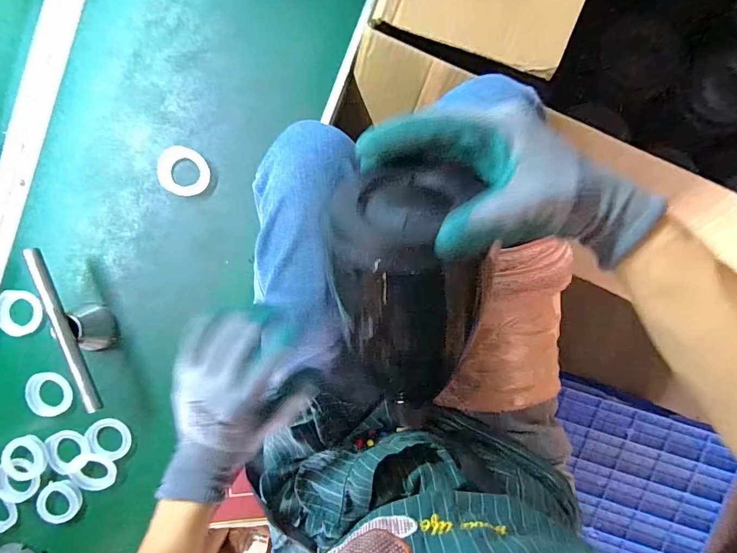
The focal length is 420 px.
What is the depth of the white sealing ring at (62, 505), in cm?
57.2
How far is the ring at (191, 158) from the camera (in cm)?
51.9
